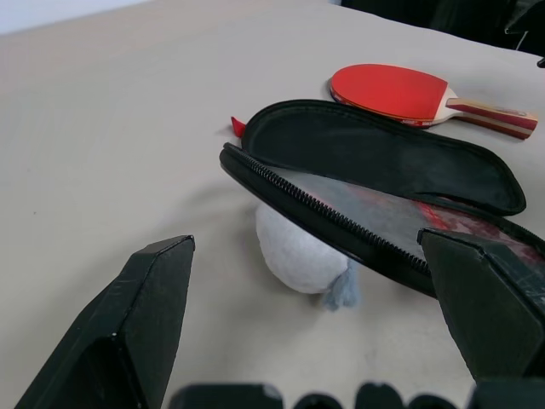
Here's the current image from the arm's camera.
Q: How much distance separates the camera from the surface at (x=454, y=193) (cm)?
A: 28.1 centimeters.
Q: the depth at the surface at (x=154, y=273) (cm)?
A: 7.4 centimeters.
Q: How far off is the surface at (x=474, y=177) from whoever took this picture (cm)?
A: 30.2 centimeters.
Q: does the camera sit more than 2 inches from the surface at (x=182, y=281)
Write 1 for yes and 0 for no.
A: 1
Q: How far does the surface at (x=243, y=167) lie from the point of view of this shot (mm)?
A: 119 millimeters.
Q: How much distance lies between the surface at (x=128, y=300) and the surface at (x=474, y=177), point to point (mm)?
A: 322 millimeters.
